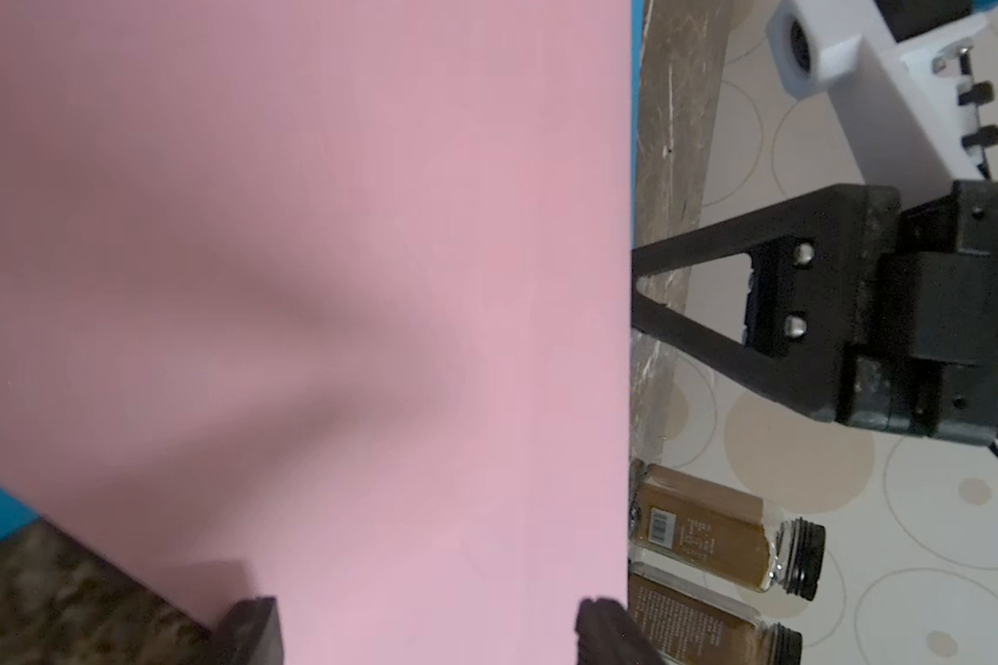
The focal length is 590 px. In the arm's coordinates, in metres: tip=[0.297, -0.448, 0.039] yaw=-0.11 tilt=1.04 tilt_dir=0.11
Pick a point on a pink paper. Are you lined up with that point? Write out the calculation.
Pink paper: at (183, 200)
Where the gripper would land if lowered vertically: (316, 571)
Error right in the image ~ -0.018 m
Error up in the image ~ 0.065 m
Image right, in the arm's axes = (cos(yaw), sin(yaw)) = (cos(-0.11), sin(-0.11)) = (0.994, -0.110)
Image up, in the arm's axes = (-sin(yaw), cos(yaw)) = (0.110, 0.994)
Move = error right * image right + error up * image up = -0.018 * (0.994, -0.110) + 0.065 * (0.110, 0.994) = (-0.011, 0.067) m
Goal = tip + move = (0.297, -0.448) + (-0.011, 0.067) = (0.286, -0.381) m
Distance to move = sqrt((-0.011)**2 + 0.067**2) = 0.068 m
Lined up (within 0.02 m)? 0.068 >= 0.02, so no
